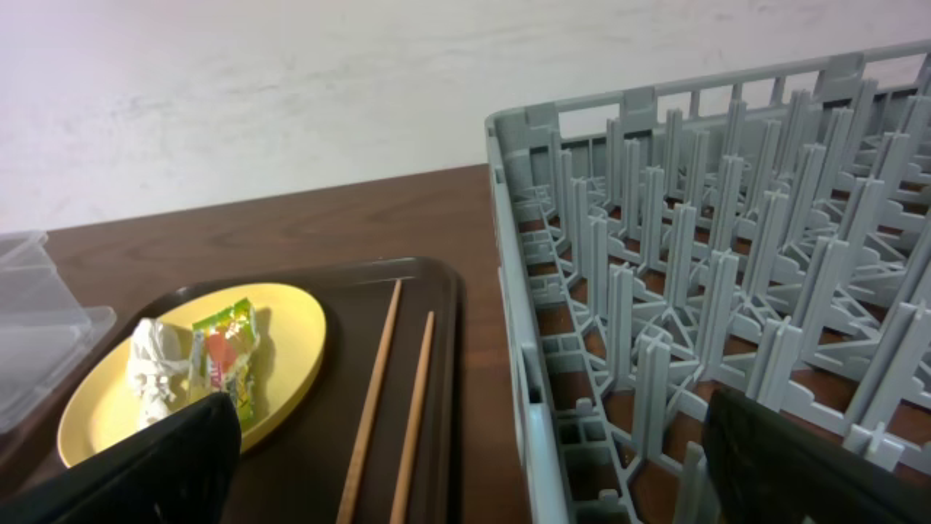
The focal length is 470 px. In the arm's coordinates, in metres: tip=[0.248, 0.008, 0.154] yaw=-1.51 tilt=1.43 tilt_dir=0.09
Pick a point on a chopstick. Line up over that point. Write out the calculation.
Chopstick: pixel (354, 478)
Spot straight below the gripper: below the picture
Offset right in the picture ~ -0.091 m
Offset up in the picture ~ 0.095 m
Picture right, in the arm's axes = (cos(yaw), sin(yaw)) = (cos(-1.51), sin(-1.51)) = (0.061, -0.998)
Picture up, in the arm's axes = (-sin(yaw), cos(yaw)) = (0.998, 0.061)
Move = offset right * picture right + offset up * picture up = -0.091 * (0.061, -0.998) + 0.095 * (0.998, 0.061) = (0.089, 0.097) m
Goal = tip + move = (0.248, 0.008) + (0.089, 0.097) = (0.337, 0.105) m
Distance to move = sqrt(0.089**2 + 0.097**2) = 0.132 m
Lined up already (within 0.02 m)? 0.132 >= 0.02, so no
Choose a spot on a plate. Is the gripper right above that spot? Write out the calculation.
Plate: pixel (102, 412)
Spot straight below the gripper: below the picture
Offset right in the picture ~ -0.291 m
Offset up in the picture ~ 0.159 m
Picture right, in the arm's axes = (cos(yaw), sin(yaw)) = (cos(-1.51), sin(-1.51)) = (0.061, -0.998)
Picture up, in the arm's axes = (-sin(yaw), cos(yaw)) = (0.998, 0.061)
Move = offset right * picture right + offset up * picture up = -0.291 * (0.061, -0.998) + 0.159 * (0.998, 0.061) = (0.141, 0.300) m
Goal = tip + move = (0.248, 0.008) + (0.141, 0.300) = (0.389, 0.308) m
Distance to move = sqrt(0.141**2 + 0.300**2) = 0.331 m
Lined up (within 0.02 m)? 0.331 >= 0.02, so no
